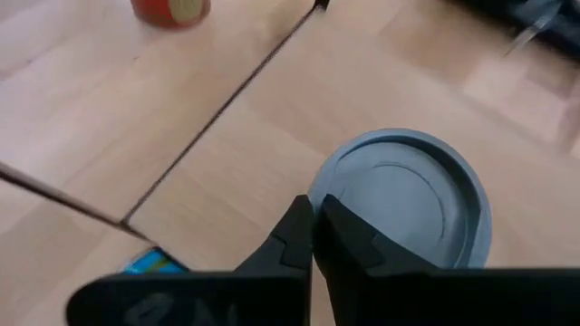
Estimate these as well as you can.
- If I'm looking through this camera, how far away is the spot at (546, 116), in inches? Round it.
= 11
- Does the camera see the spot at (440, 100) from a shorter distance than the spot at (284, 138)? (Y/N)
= N
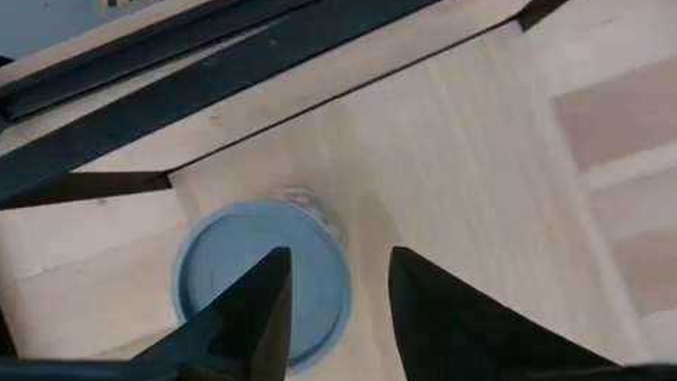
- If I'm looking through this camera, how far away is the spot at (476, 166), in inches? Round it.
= 10
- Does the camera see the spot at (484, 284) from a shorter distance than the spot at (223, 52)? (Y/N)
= N
